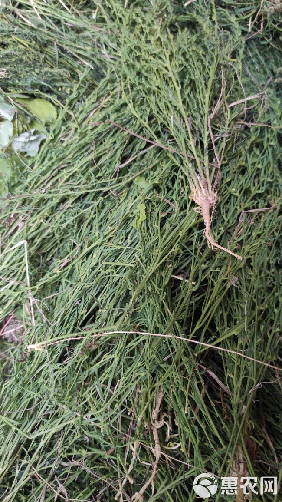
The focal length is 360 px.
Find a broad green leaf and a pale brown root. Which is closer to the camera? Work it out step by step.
Broad green leaf: at (40, 109), depth: about 48.8 cm
Pale brown root: at (205, 212), depth: about 37.4 cm
Compare the depths: 37.4 < 48.8
Answer: pale brown root
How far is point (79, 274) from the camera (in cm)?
42.1
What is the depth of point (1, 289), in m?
0.437
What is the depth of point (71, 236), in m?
0.441
